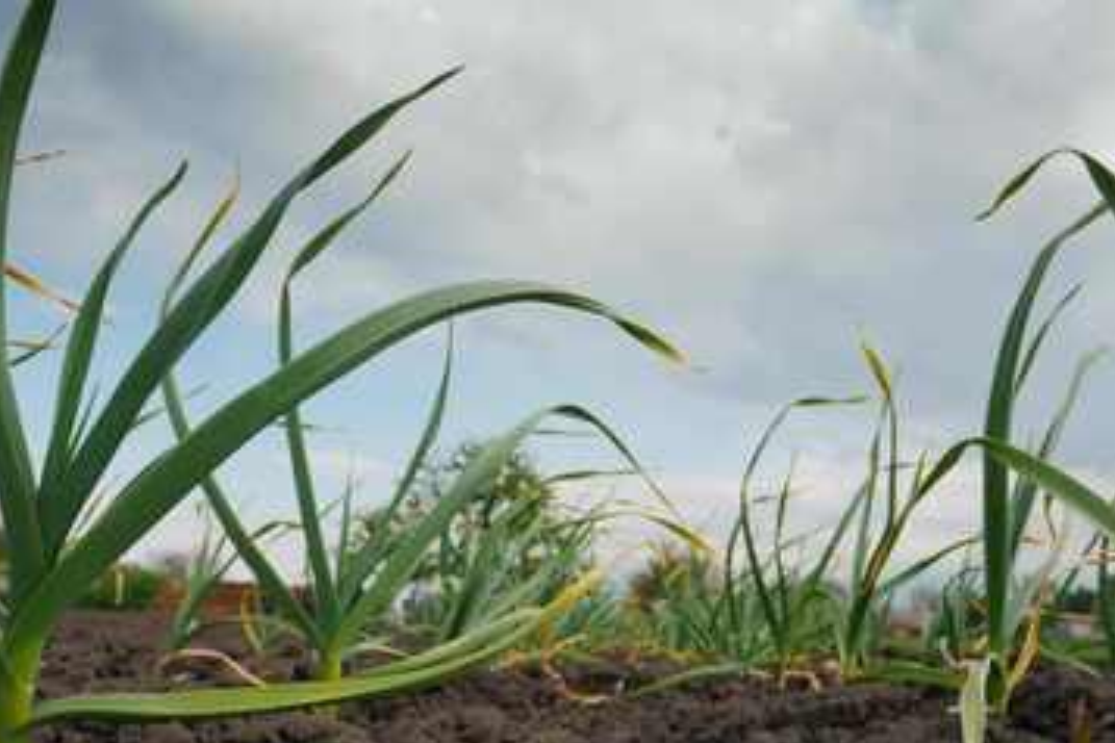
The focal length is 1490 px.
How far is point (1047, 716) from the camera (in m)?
0.861
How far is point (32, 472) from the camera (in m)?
0.643
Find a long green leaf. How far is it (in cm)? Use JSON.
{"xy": [279, 401], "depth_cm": 57.7}
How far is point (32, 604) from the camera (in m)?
0.622
